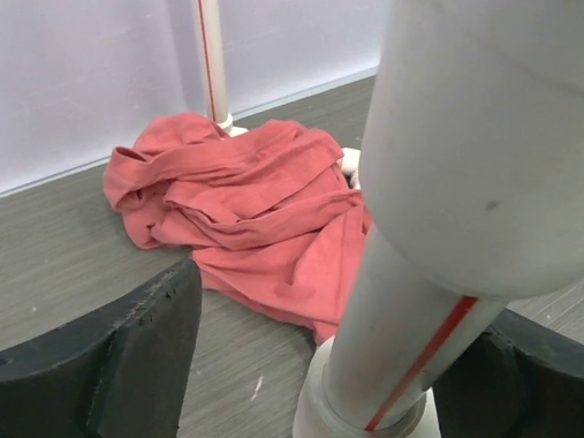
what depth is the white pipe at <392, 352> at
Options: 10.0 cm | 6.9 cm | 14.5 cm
10.0 cm
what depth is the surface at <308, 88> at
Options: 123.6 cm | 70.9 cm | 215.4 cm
70.9 cm
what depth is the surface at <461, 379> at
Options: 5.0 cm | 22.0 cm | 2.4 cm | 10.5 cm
10.5 cm
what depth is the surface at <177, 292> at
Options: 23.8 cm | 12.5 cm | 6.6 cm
12.5 cm
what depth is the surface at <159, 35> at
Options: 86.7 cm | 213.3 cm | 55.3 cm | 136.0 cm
55.3 cm
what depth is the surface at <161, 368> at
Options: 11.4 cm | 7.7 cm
11.4 cm
